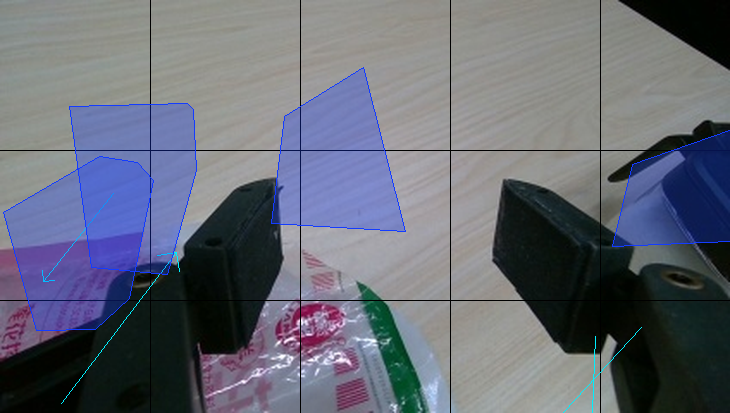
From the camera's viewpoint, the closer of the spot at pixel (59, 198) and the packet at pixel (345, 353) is the packet at pixel (345, 353).
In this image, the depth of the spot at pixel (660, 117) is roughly 346 mm.
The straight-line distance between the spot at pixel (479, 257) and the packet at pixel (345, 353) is 114 mm.
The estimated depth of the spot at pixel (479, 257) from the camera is 234 mm.
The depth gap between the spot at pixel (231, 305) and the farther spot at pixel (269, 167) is 176 mm.
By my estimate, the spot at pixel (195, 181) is 236 mm from the camera.
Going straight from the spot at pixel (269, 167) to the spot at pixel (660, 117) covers 357 mm.
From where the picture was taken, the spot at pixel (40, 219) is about 208 mm away.
